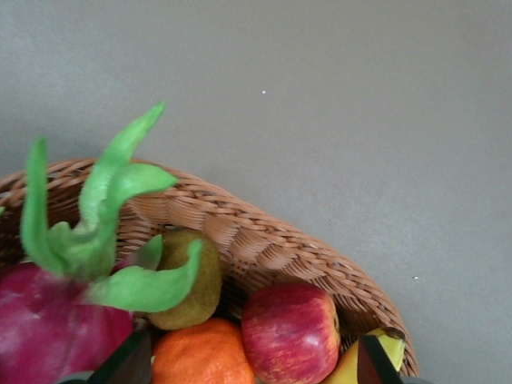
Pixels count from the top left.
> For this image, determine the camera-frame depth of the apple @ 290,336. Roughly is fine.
Approximately 21 centimetres
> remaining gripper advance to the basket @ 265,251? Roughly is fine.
Approximately 9 centimetres
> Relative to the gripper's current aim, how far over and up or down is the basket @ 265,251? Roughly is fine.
0 centimetres right / 3 centimetres up
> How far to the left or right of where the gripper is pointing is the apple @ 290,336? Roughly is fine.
2 centimetres right
